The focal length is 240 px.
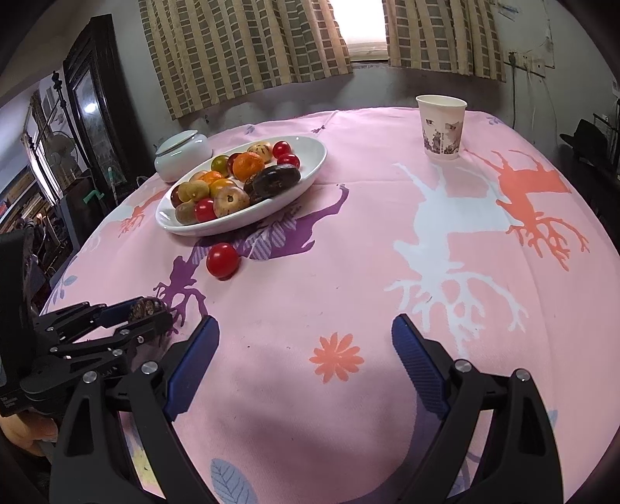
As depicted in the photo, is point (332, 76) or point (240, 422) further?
point (332, 76)

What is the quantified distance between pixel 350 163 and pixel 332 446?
0.314m

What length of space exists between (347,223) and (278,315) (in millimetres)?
108

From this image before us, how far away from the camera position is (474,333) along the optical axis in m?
0.118

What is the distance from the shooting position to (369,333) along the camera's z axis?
14.3 centimetres

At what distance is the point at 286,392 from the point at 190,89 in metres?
1.194

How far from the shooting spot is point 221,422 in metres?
0.117

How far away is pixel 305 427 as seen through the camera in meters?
0.109

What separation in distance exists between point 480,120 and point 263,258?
1.706 feet

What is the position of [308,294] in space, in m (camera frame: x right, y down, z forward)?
(0.001, 0.031, 0.176)

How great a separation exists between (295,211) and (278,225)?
0.087ft

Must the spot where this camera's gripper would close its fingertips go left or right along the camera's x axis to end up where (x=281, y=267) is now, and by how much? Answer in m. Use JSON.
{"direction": "left", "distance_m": 0.022}

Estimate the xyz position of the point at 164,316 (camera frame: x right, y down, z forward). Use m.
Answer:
(-0.114, 0.051, 0.161)

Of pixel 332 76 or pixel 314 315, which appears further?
pixel 332 76

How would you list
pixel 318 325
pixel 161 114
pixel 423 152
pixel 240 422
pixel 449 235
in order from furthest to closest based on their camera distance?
1. pixel 161 114
2. pixel 423 152
3. pixel 449 235
4. pixel 318 325
5. pixel 240 422

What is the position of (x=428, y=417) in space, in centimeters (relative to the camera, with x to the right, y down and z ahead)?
(6.7, 9.0, 9.5)

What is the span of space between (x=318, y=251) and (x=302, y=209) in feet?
0.228

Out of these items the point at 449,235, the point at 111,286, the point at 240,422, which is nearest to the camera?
the point at 240,422

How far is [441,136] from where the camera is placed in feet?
0.818

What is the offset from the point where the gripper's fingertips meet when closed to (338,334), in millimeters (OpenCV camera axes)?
(20, 17, 19)

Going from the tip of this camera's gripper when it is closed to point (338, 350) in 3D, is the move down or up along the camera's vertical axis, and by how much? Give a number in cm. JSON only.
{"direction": "down", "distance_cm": 2.4}

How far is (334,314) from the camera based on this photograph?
0.160 m

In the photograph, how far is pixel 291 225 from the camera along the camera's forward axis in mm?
239

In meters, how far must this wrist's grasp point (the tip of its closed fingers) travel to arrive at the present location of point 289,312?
0.043

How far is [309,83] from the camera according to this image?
830 mm

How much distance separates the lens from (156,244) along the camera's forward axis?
28.2 cm

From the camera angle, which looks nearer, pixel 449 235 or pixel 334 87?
pixel 449 235
